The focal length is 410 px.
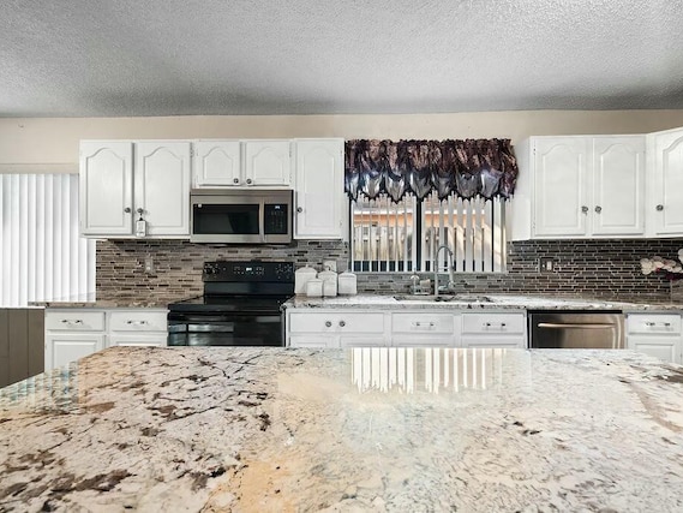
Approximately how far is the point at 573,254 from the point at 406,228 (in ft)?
4.64

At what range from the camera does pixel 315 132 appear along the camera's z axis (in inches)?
142

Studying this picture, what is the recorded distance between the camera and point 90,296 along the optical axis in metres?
3.44

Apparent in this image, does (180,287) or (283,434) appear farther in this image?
(180,287)

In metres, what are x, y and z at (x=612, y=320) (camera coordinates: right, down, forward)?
(1.82, 0.43, 2.82)

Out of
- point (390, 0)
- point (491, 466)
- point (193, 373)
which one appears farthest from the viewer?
point (390, 0)

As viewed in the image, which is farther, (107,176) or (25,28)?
(107,176)

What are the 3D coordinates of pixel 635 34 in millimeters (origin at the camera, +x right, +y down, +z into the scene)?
(1636, -1237, 2337)

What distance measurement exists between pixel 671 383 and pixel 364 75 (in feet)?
8.14

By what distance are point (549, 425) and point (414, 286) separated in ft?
8.83

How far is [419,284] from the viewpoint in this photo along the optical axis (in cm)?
345

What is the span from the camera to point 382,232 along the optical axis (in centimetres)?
361

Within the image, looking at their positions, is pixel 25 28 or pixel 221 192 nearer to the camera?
pixel 25 28

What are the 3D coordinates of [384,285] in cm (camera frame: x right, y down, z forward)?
(37, 25, 359)

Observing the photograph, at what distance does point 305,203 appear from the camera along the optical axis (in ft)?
10.7

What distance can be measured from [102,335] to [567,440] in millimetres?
3147

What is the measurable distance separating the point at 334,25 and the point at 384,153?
138cm

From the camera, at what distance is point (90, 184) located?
3261 millimetres

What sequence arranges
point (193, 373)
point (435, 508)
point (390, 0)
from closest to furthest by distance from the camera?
point (435, 508), point (193, 373), point (390, 0)

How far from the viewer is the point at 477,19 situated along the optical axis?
7.17 feet

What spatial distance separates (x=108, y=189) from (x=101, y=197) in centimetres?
9

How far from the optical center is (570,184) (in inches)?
124

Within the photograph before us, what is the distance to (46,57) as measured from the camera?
258cm
